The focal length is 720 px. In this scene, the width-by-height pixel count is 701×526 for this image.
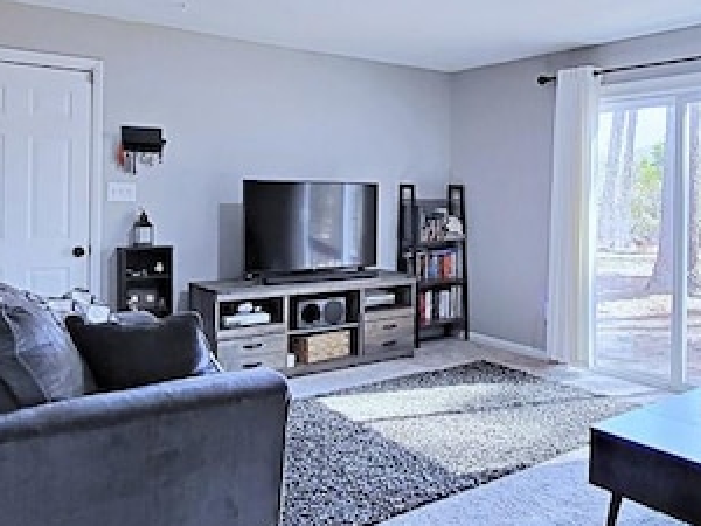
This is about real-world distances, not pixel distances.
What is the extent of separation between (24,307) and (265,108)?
307 centimetres

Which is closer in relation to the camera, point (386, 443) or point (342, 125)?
point (386, 443)

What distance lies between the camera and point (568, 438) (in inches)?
142

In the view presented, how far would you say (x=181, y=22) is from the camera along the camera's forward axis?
4523 millimetres

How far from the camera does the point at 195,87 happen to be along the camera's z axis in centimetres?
482

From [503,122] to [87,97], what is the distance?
2.93 metres

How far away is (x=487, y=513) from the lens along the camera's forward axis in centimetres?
284

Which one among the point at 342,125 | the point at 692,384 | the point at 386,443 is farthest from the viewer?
the point at 342,125

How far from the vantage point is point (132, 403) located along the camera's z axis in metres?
2.26

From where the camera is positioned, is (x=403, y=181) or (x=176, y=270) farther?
(x=403, y=181)

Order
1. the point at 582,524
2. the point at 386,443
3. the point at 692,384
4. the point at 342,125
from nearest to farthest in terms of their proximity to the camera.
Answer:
1. the point at 582,524
2. the point at 386,443
3. the point at 692,384
4. the point at 342,125

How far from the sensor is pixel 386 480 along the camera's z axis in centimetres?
313

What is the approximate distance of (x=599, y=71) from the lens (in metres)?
4.60

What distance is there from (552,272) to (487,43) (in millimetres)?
1662

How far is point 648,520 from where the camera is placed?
8.94 feet

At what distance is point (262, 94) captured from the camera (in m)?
5.08

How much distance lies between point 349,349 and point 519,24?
248cm

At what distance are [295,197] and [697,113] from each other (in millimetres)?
2670

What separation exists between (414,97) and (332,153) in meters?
0.90

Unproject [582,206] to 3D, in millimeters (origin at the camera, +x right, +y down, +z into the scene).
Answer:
(1595, -388, 4716)

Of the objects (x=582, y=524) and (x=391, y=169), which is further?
(x=391, y=169)

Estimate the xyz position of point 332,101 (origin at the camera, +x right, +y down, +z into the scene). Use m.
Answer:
(-0.11, -1.23, 5.38)

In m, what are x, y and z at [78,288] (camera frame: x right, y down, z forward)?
(-1.57, 0.13, 4.51)
